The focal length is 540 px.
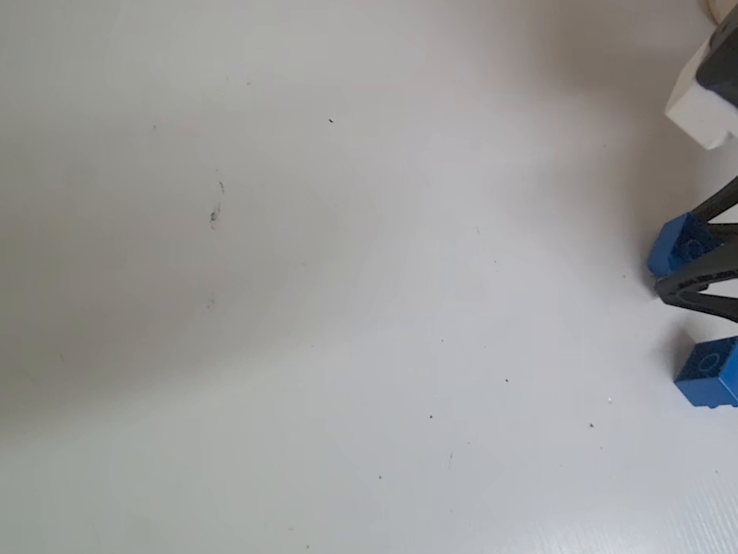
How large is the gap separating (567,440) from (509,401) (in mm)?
38

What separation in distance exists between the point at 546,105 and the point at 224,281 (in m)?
0.203

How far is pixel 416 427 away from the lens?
0.244 metres

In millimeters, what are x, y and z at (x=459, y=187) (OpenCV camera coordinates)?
(49, -43, 280)

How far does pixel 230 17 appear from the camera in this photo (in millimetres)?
272

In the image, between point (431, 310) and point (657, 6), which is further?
point (657, 6)

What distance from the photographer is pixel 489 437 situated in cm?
25.1

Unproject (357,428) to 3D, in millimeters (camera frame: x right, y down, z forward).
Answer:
(-4, 63, 238)

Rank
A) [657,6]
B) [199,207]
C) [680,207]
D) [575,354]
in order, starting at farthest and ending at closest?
[657,6], [680,207], [575,354], [199,207]

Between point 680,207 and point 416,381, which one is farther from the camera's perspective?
point 680,207

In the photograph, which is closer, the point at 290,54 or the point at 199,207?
the point at 199,207

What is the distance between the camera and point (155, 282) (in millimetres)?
235

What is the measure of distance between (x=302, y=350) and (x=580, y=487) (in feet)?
0.505

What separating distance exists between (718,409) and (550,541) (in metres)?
0.136

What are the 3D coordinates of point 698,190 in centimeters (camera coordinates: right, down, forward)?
(21.7, -5.3, 32.4)

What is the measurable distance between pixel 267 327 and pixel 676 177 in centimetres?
26.7

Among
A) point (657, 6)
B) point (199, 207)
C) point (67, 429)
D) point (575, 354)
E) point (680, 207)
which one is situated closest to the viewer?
point (67, 429)

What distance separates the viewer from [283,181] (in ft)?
0.847

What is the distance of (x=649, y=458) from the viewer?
269 millimetres

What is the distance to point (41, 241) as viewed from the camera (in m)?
0.230

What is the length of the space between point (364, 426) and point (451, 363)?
0.167ft

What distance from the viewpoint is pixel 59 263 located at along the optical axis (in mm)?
229

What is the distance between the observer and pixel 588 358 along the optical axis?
0.275m
